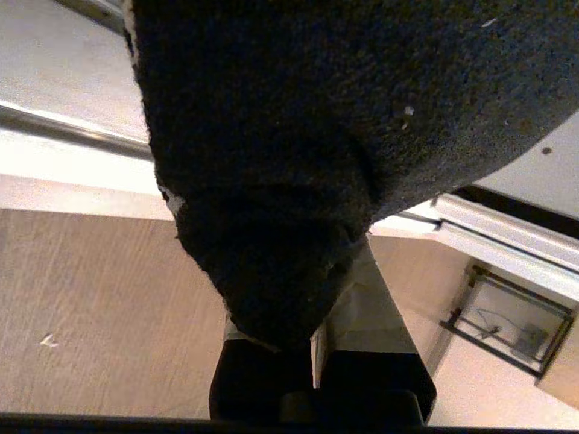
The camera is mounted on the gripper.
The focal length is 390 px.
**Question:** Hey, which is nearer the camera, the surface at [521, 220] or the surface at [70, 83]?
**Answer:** surface at [70, 83]

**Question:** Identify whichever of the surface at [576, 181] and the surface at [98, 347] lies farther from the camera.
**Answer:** surface at [576, 181]

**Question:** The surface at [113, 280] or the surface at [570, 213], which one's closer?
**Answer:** surface at [113, 280]

